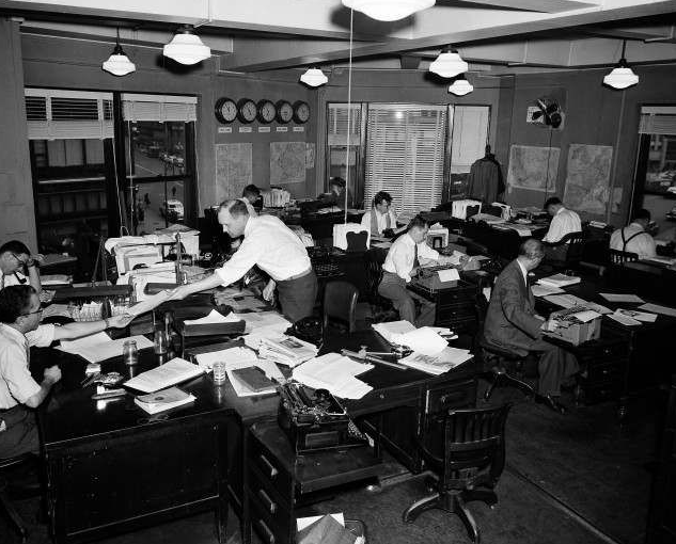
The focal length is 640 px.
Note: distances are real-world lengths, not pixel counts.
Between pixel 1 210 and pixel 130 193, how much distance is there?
2.41 meters

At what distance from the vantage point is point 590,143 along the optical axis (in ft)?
35.0

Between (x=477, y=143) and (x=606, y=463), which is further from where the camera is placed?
(x=477, y=143)

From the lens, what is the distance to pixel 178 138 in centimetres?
1006

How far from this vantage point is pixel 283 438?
3262 mm

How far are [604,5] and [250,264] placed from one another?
3.16 m

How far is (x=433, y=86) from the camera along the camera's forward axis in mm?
12053

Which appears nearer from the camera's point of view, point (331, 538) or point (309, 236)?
point (331, 538)

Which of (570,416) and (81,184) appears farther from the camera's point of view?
(81,184)

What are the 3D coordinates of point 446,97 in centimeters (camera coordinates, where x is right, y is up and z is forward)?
(208, 333, 1215)

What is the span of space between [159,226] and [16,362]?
673 centimetres

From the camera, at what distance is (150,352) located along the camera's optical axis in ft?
13.6

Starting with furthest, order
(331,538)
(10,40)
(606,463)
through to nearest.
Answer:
(10,40) → (606,463) → (331,538)

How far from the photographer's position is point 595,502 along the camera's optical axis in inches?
172

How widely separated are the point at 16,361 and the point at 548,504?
3.48 meters

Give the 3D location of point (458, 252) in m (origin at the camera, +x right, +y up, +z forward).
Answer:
(1.40, 0.23, 7.41)

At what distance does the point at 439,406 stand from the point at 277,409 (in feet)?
3.85

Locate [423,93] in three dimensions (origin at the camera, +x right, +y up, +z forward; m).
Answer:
(1.62, 3.39, 12.06)

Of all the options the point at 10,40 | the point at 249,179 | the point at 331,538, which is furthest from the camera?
the point at 249,179

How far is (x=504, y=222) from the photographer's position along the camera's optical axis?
10068 mm

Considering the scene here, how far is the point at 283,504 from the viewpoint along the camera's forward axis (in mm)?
3104

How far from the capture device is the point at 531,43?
9365 millimetres

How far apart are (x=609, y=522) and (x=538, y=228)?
6334 millimetres
